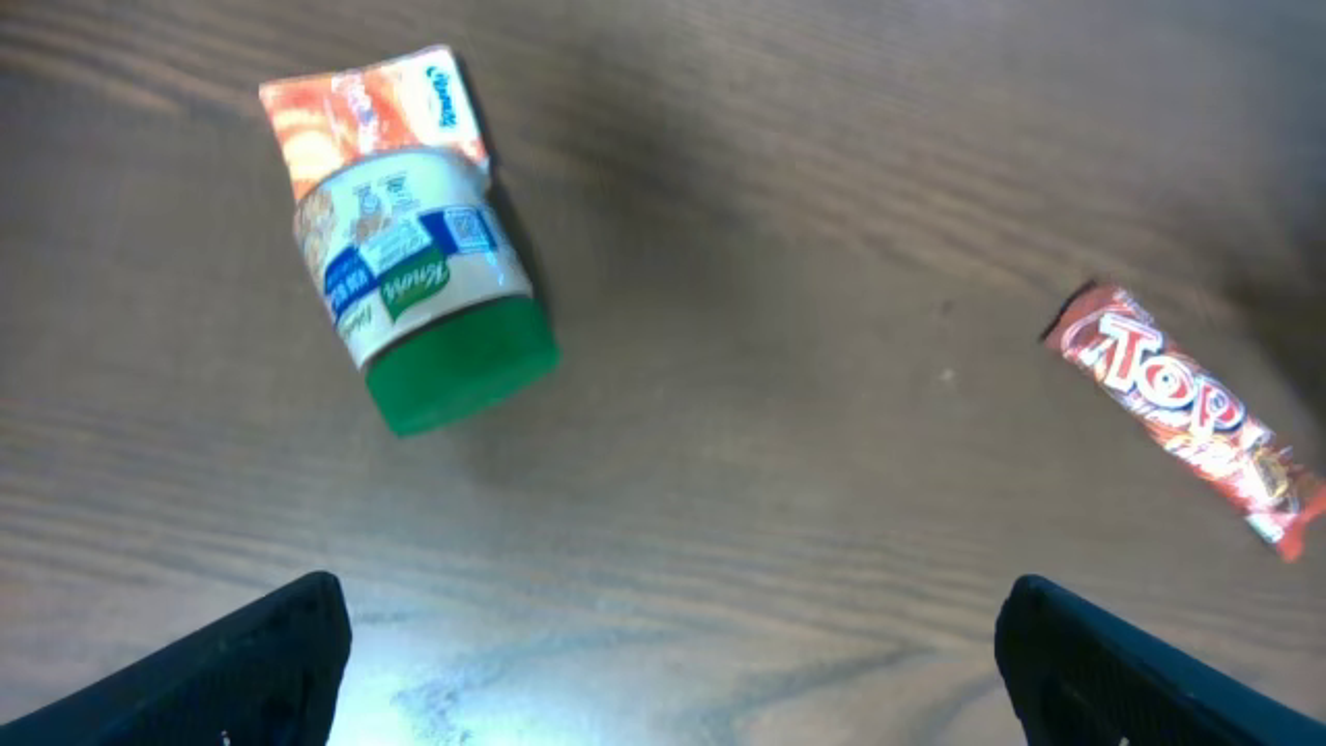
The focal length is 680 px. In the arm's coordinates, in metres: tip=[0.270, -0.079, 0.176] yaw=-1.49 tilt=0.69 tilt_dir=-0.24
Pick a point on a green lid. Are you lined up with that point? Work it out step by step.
Green lid: pixel (463, 363)
Spot straight below the gripper: (548, 543)
Offset right in the picture ≈ -0.035 m
Offset up in the picture ≈ 0.060 m
Picture right, in the arm's axes = (cos(yaw), sin(yaw)) = (cos(-1.49), sin(-1.49)) = (0.081, -0.997)
Picture up, in the arm's axes = (-sin(yaw), cos(yaw)) = (0.997, 0.081)
Move = offset right * picture right + offset up * picture up = -0.035 * (0.081, -0.997) + 0.060 * (0.997, 0.081) = (0.057, 0.040) m
Goal = tip + move = (0.270, -0.079) + (0.057, 0.040) = (0.327, -0.039) m
Distance to move = sqrt(0.057^2 + 0.040^2) = 0.070 m
Lined up (within 0.02 m)? 0.070 >= 0.02, so no
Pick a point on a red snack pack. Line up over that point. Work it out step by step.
Red snack pack: pixel (1107, 338)
Spot straight below the gripper: (548, 543)
Offset right in the picture ≈ 0.273 m
Offset up in the picture ≈ 0.100 m
Picture right, in the arm's axes = (cos(yaw), sin(yaw)) = (cos(-1.49), sin(-1.49)) = (0.081, -0.997)
Picture up, in the arm's axes = (-sin(yaw), cos(yaw)) = (0.997, 0.081)
Move = offset right * picture right + offset up * picture up = 0.273 * (0.081, -0.997) + 0.100 * (0.997, 0.081) = (0.122, -0.264) m
Goal = tip + move = (0.270, -0.079) + (0.122, -0.264) = (0.392, -0.343) m
Distance to move = sqrt(0.122^2 + (-0.264)^2) = 0.291 m
Lined up before the move (within 0.02 m)? 0.291 >= 0.02, so no
